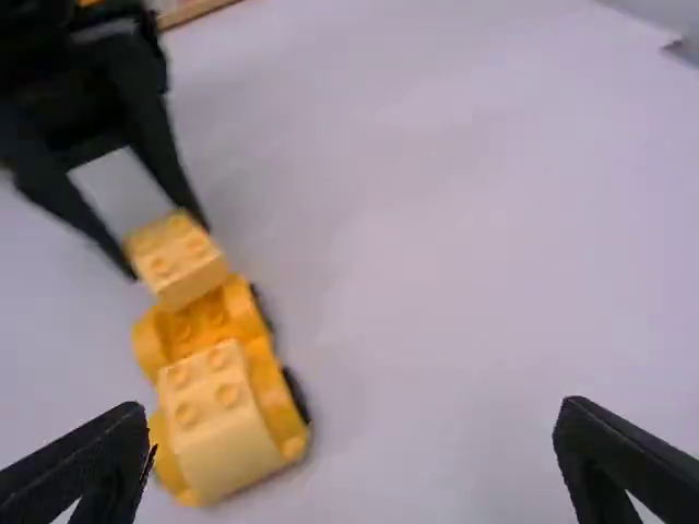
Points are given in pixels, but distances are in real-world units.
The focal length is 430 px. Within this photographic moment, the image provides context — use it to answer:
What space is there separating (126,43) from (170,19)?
1.011 feet

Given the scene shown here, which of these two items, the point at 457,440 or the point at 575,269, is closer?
the point at 457,440

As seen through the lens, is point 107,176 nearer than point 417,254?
No

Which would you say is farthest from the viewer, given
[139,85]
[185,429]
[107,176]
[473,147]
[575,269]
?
[107,176]

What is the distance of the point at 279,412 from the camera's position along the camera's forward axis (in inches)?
6.55

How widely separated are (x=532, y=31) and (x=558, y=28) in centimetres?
2.1

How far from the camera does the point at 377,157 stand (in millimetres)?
286

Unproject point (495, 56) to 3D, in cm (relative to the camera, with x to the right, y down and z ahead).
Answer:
(11.6, -16.9, 34.1)

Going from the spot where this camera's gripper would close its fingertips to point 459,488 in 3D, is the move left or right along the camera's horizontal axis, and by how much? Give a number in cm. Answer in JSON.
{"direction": "right", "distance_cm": 4.3}

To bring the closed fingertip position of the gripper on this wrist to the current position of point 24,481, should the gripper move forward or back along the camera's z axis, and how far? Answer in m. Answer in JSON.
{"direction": "back", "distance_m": 0.033}

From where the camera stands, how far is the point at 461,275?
0.23 meters

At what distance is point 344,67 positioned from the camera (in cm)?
35.3

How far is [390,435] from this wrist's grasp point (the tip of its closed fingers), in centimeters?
9.8

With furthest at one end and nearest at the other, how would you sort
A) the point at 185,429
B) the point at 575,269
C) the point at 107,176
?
the point at 107,176
the point at 575,269
the point at 185,429

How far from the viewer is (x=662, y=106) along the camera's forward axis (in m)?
0.29

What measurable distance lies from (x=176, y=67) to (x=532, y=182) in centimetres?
32.3

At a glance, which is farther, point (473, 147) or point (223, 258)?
point (473, 147)

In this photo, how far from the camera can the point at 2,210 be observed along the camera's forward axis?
0.973ft

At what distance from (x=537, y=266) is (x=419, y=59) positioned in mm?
215

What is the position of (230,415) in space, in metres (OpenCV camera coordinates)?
(-0.044, 0.055, 0.158)

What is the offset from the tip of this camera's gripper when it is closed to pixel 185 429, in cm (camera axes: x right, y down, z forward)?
(-6.1, 2.4, 5.9)

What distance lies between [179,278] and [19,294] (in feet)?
0.49

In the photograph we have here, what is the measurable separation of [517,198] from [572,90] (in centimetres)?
11.9

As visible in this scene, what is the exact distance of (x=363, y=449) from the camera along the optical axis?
0.598 ft

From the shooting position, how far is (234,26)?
1.365 feet

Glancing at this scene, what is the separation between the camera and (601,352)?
195mm

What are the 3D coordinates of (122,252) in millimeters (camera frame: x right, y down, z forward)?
(-96, -6, 180)
